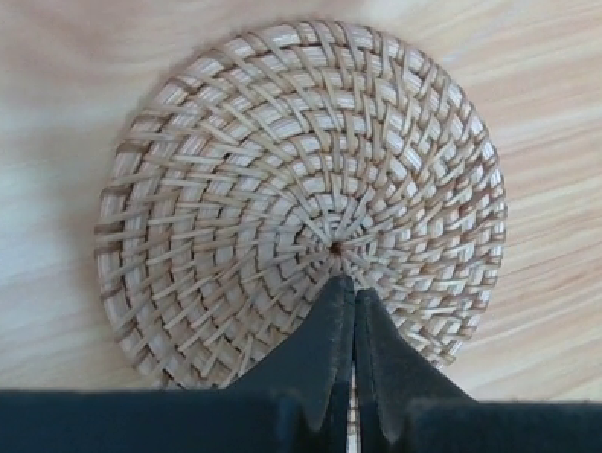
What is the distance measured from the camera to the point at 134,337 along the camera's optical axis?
0.450ft

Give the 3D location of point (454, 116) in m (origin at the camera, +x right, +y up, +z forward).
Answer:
(0.040, 0.028, 0.150)

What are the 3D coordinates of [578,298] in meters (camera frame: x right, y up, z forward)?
(0.089, -0.023, 0.184)

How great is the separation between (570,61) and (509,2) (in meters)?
0.027

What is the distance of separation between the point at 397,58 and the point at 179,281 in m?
0.074

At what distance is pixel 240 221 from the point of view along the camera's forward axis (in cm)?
13.9

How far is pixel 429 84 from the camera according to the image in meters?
0.147

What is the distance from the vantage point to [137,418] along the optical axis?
0.113 feet

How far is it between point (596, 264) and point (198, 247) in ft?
0.417

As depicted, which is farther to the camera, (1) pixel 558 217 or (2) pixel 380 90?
(1) pixel 558 217

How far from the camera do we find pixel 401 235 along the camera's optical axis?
0.151 meters

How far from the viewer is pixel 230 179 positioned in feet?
0.448

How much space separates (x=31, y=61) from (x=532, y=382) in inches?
6.48

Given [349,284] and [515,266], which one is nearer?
[349,284]

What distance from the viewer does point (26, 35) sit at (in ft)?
0.415

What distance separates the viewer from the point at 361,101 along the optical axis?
0.142 meters

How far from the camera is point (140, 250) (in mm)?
135

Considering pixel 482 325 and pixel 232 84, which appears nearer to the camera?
pixel 232 84

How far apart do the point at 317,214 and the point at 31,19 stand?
0.073 metres

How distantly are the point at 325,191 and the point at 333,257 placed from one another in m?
0.016

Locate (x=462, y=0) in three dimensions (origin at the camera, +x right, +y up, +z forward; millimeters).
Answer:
(43, 60, 154)

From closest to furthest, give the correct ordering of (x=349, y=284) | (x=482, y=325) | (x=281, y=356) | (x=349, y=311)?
(x=281, y=356) < (x=349, y=311) < (x=349, y=284) < (x=482, y=325)

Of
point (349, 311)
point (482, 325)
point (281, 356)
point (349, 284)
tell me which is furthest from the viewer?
point (482, 325)
